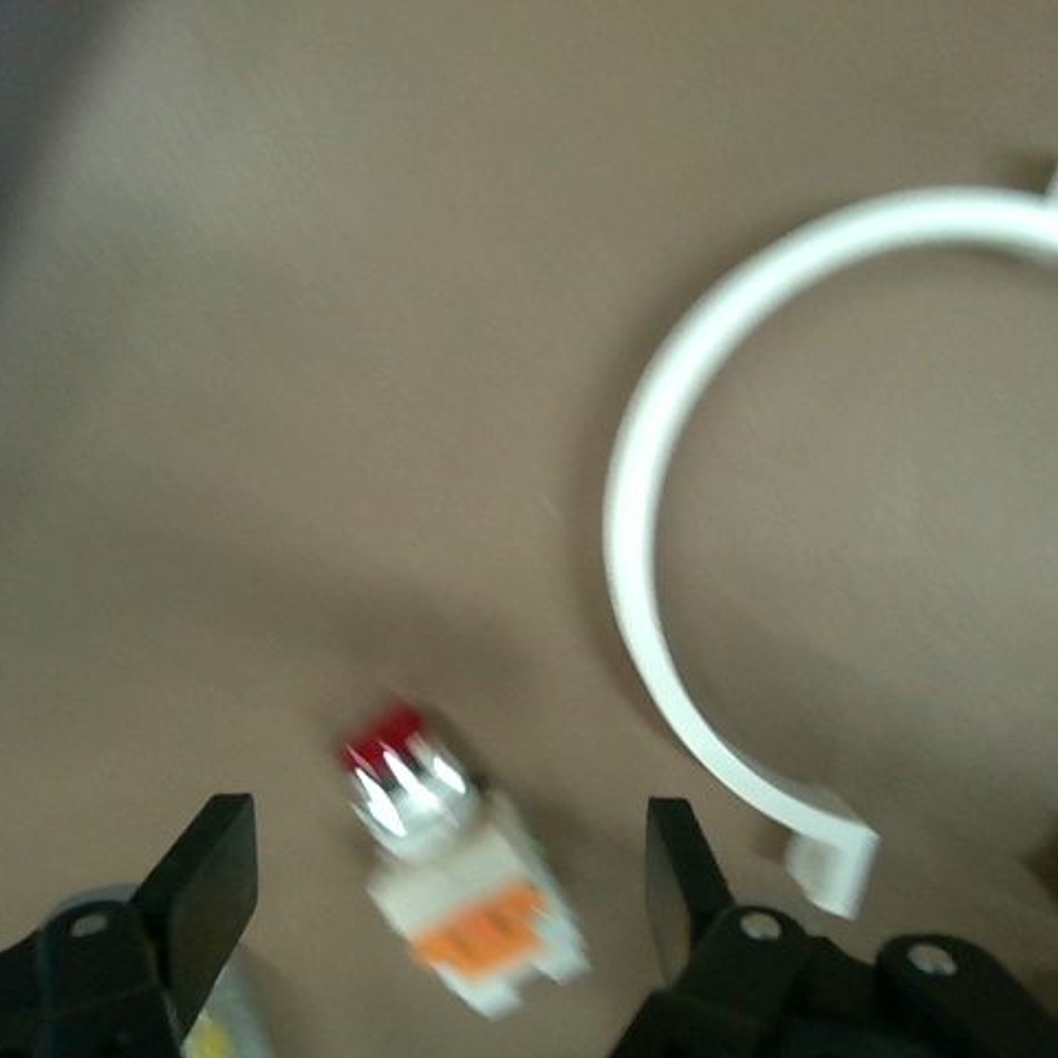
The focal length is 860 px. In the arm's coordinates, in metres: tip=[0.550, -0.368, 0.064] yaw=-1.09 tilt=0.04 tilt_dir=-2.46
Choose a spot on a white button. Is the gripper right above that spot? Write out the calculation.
White button: pixel (452, 880)
Spot straight below the gripper: (460, 758)
Error right in the image ≈ -0.002 m
Error up in the image ≈ -0.027 m
Image right, in the arm's axes = (cos(yaw), sin(yaw)) = (cos(-1.09), sin(-1.09)) = (0.462, -0.887)
Image up, in the arm's axes = (-sin(yaw), cos(yaw)) = (0.887, 0.462)
Move = error right * image right + error up * image up = -0.002 * (0.462, -0.887) + (-0.027) * (0.887, 0.462) = (-0.025, -0.011) m
Goal = tip + move = (0.550, -0.368) + (-0.025, -0.011) = (0.525, -0.379) m
Length of the move = sqrt((-0.025)^2 + (-0.011)^2) = 0.027 m
Lined up (within 0.02 m)? 0.027 >= 0.02, so no
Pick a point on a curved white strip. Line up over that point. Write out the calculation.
Curved white strip: pixel (631, 532)
Spot straight below the gripper: (460, 758)
Error right in the image ≈ 0.043 m
Error up in the image ≈ 0.057 m
Image right, in the arm's axes = (cos(yaw), sin(yaw)) = (cos(-1.09), sin(-1.09)) = (0.462, -0.887)
Image up, in the arm's axes = (-sin(yaw), cos(yaw)) = (0.887, 0.462)
Move = error right * image right + error up * image up = 0.043 * (0.462, -0.887) + 0.057 * (0.887, 0.462) = (0.070, -0.012) m
Goal = tip + move = (0.550, -0.368) + (0.070, -0.012) = (0.620, -0.380) m
Length of the move = sqrt(0.070^2 + (-0.012)^2) = 0.071 m
Lined up to begin with (within 0.02 m)? 0.071 >= 0.02, so no
